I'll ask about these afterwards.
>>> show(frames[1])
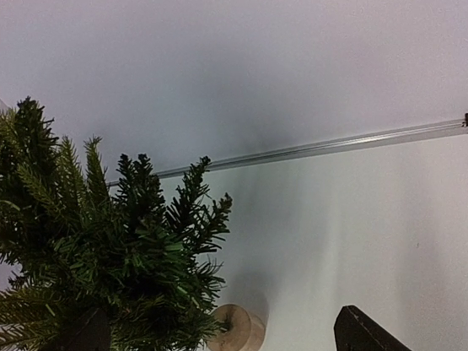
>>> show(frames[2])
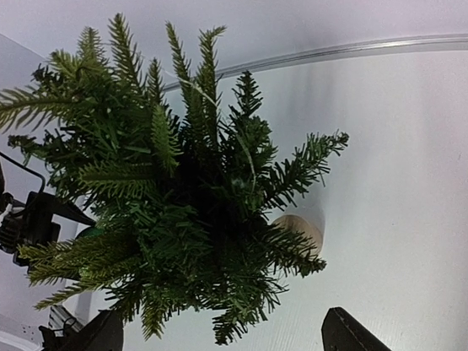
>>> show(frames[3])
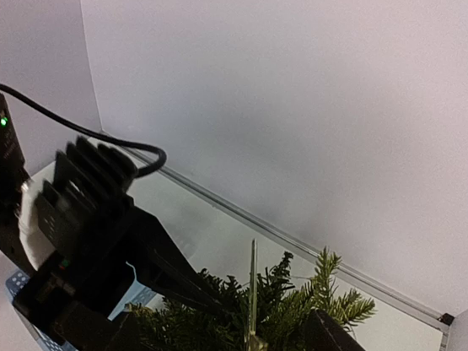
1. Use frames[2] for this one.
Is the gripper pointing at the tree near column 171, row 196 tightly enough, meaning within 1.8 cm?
Nope.
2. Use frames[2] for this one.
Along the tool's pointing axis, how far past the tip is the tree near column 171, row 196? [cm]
9.7 cm.
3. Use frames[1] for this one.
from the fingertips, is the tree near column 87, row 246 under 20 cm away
Yep.
